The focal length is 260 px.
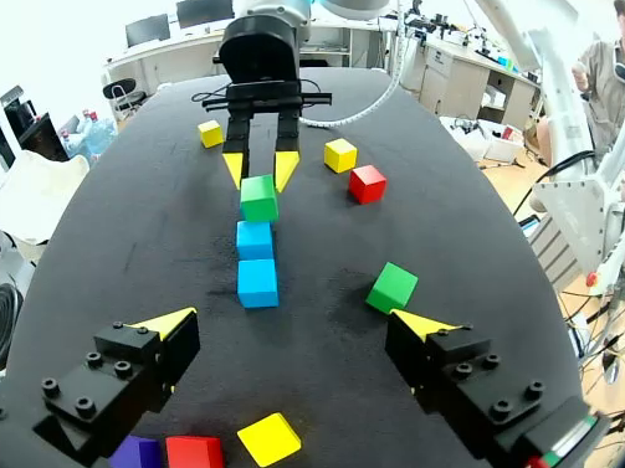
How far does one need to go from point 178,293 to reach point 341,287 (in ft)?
0.50

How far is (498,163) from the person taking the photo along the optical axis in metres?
1.76

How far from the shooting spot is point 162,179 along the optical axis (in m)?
0.33

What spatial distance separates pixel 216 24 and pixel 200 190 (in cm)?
281.6

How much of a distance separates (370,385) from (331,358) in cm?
4.0

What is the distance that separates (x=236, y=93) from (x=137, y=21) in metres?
3.33

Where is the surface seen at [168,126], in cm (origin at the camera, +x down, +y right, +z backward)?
(-21.3, -28.4, -43.0)

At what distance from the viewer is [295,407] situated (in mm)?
167

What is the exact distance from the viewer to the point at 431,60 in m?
1.58

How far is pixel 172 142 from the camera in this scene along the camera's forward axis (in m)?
0.39

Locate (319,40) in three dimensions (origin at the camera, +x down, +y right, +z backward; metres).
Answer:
(-2.109, 0.126, -2.293)

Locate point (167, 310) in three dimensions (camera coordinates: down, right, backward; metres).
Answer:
(0.074, -0.133, -0.209)

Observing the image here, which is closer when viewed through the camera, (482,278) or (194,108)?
(482,278)

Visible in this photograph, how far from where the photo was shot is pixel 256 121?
42.8cm

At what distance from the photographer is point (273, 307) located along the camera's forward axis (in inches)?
8.68

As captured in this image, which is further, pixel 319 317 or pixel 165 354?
pixel 319 317

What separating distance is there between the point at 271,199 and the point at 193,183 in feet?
0.53

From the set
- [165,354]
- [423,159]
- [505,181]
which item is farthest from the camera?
[505,181]

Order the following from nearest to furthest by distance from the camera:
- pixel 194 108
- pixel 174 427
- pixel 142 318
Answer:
pixel 174 427 → pixel 142 318 → pixel 194 108

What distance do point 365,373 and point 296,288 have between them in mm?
97

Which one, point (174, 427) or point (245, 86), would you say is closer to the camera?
point (174, 427)

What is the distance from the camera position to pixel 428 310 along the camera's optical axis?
219 millimetres

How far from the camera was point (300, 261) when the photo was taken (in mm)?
251
